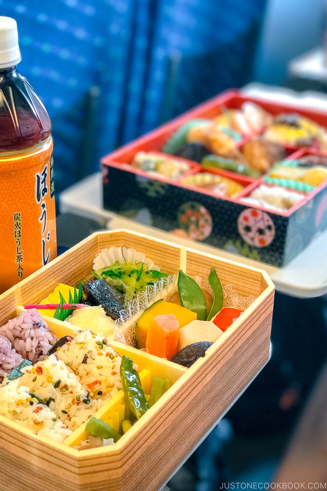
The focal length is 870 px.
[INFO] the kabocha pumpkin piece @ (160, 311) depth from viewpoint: 18.4 inches
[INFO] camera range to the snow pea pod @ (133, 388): 16.0 inches
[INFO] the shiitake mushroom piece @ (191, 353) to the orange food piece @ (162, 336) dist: 0.8 inches
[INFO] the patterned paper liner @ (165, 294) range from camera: 19.1 inches
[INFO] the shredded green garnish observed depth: 19.3 inches
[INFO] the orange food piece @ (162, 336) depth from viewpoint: 17.5 inches
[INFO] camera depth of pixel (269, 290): 18.1 inches
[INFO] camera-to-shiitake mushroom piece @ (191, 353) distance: 17.0 inches
